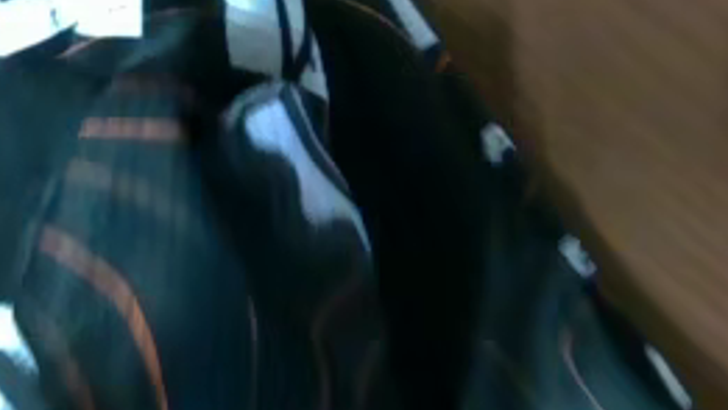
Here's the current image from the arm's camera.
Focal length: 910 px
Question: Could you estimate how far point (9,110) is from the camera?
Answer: Around 154 millimeters

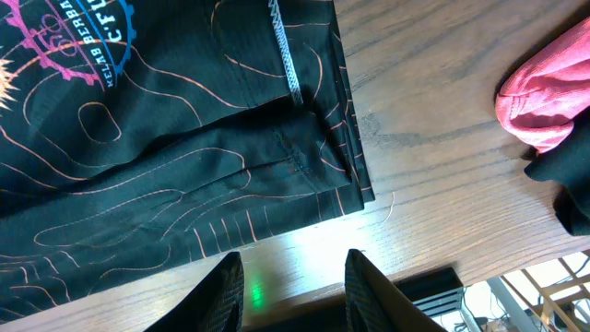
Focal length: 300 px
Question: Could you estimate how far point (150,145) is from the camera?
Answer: Around 132 millimeters

